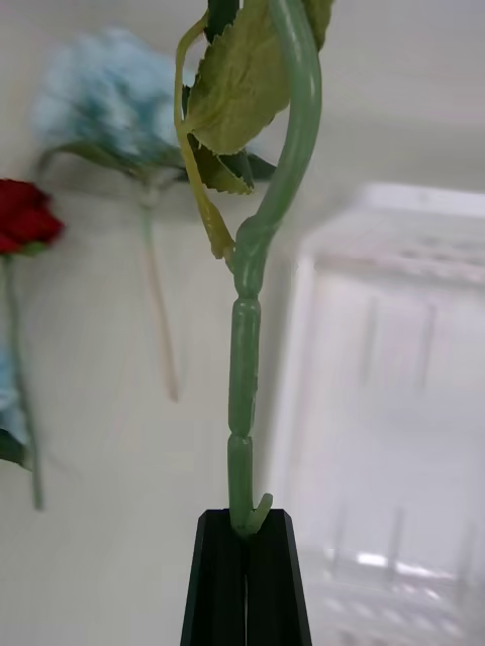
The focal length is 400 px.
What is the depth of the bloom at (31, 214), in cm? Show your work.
Real span ~ 4.9 cm
Edge pixels: (31, 184), (31, 242)
Span in pixels = 242 - 184 = 58 px
Depth = focal length * real span / span in pixels = 400 * 4.9 / 58 = 33.8 cm
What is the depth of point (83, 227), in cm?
37.6
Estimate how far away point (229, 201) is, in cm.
35.8
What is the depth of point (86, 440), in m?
0.38
